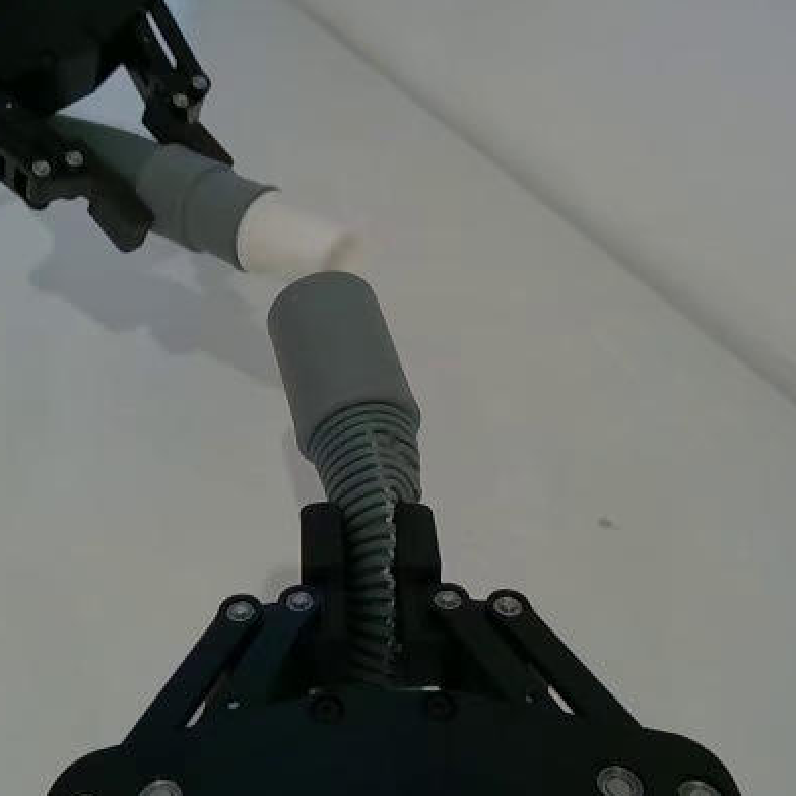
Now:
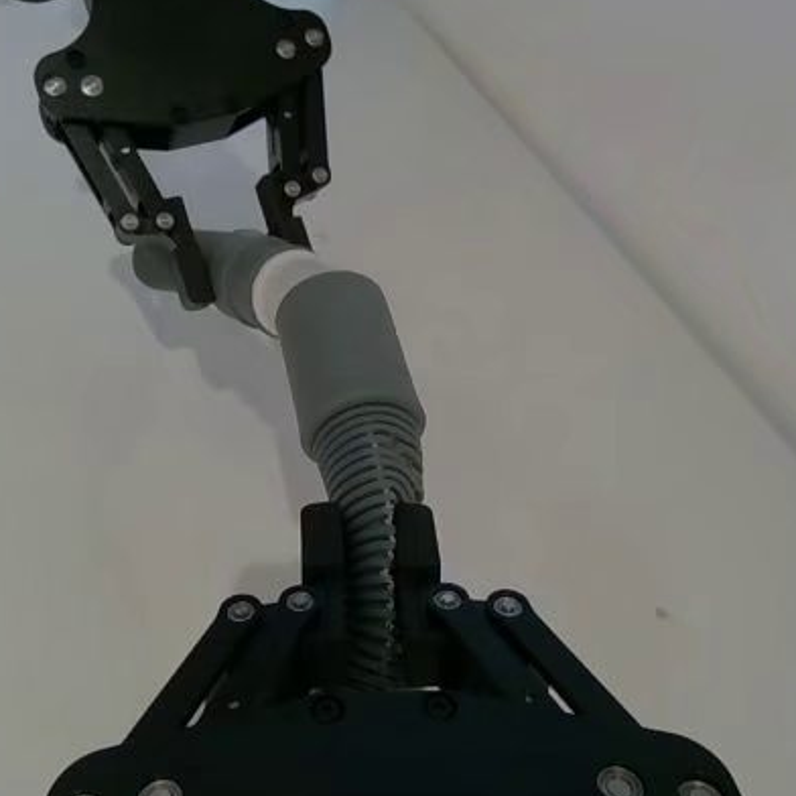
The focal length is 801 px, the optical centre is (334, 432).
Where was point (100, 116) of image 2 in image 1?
moved
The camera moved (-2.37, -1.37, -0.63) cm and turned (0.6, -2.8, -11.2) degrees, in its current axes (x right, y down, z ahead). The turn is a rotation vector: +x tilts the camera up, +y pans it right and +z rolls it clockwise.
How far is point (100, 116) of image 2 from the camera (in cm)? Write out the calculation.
In image 1: it moved, so can't triangulate
Depth ≈ 21.1 cm
